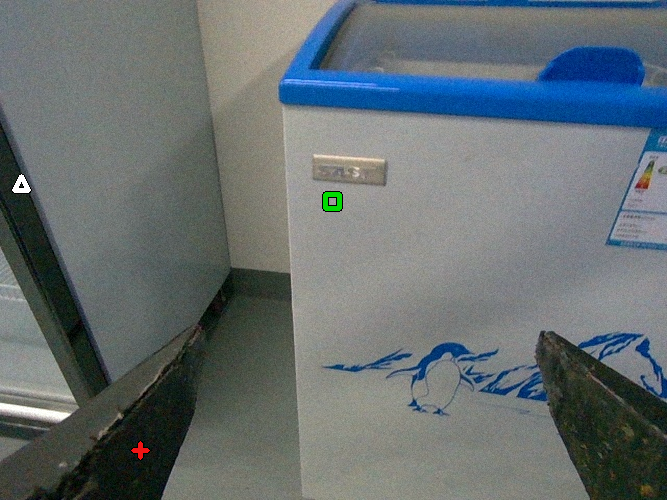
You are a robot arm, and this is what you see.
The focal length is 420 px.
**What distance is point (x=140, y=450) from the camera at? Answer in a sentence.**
Point (x=140, y=450) appears at a camera distance of 2.9 inches.

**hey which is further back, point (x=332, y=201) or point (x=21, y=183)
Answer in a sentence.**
Of point (x=332, y=201) and point (x=21, y=183), the one with the larger depth is point (x=21, y=183).

